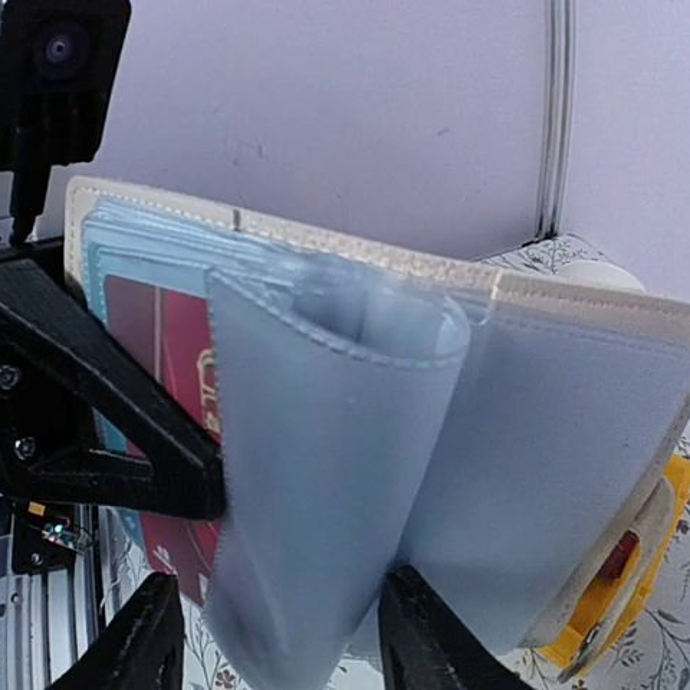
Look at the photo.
1. To slide the red credit card at pixel (173, 374) away from the curled pale blue leaf, which way do I push it, right or left, from the camera's view?
Left
2. If the image were flipped top-to-bottom, would the curled pale blue leaf lie to the left or right of the red credit card at pixel (173, 374)?
Right
